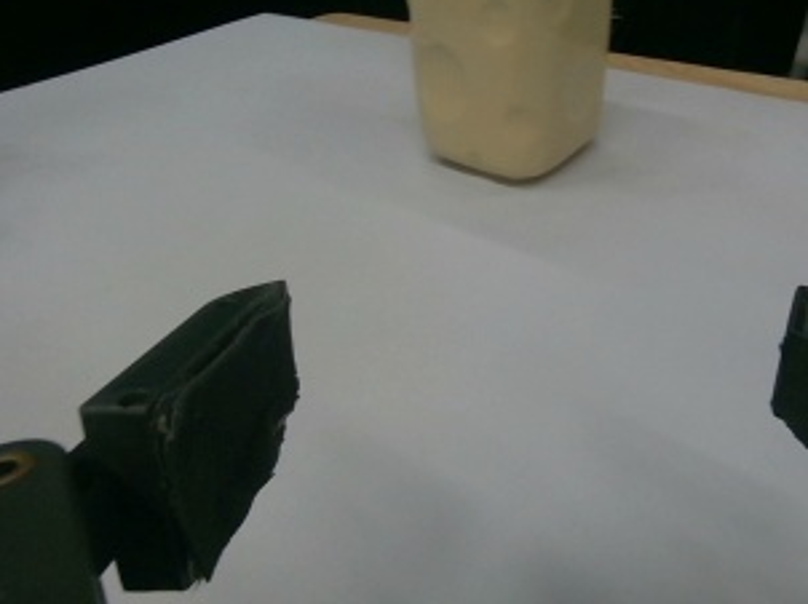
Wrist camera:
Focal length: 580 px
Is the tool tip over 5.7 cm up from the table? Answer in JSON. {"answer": true}
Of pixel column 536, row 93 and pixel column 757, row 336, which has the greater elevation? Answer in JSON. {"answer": "pixel column 536, row 93"}
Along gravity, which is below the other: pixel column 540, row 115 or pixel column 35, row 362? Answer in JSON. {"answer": "pixel column 35, row 362"}
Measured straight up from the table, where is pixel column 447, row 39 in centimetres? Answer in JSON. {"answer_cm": 7.2}
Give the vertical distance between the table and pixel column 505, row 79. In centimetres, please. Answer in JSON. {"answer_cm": 5.8}
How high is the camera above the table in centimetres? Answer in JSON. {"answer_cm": 15.2}
